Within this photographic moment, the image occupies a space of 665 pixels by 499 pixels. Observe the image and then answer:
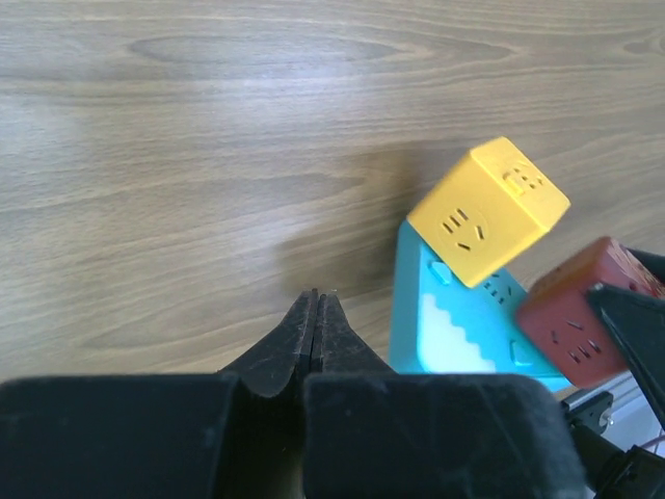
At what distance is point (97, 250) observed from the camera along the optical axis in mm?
212

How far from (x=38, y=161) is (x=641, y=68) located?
49.4cm

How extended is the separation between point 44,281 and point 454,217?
21.8 centimetres

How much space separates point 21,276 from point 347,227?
18.6cm

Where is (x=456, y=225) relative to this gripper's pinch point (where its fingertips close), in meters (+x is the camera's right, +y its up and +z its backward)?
(0.073, 0.033, -0.076)

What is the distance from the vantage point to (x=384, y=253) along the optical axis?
0.304 meters

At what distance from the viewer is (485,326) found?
0.224m

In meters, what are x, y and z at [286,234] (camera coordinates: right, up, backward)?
(-0.032, 0.013, -0.261)

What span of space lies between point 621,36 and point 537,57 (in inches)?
4.34

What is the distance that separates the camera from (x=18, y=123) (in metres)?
0.181

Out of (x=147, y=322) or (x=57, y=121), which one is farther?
(x=147, y=322)

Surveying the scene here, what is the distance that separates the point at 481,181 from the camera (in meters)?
0.212

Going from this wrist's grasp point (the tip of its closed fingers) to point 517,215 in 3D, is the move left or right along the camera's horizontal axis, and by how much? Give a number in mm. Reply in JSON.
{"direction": "right", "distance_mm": 98}

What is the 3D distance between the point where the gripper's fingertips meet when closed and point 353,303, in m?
0.158

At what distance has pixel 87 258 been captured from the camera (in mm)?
211

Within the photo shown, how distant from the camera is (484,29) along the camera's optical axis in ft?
0.939

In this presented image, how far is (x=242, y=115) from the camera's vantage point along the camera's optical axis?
0.226m

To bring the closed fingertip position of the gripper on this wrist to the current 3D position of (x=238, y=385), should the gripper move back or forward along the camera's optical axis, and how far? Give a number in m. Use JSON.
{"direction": "back", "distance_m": 0.109}

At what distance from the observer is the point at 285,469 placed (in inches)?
2.60

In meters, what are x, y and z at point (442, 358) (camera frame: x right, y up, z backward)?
(0.053, -0.051, -0.201)

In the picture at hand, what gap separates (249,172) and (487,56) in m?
0.197

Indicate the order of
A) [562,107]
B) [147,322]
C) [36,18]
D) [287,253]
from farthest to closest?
1. [562,107]
2. [287,253]
3. [147,322]
4. [36,18]

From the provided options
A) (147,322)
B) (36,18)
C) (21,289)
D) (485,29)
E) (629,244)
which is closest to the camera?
(36,18)

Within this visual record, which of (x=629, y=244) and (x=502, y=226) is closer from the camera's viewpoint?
(x=502, y=226)

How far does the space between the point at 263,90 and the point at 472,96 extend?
0.161 metres

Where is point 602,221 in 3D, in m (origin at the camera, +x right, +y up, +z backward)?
(0.287, 0.036, -0.434)

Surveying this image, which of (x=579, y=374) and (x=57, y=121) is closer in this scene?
(x=57, y=121)
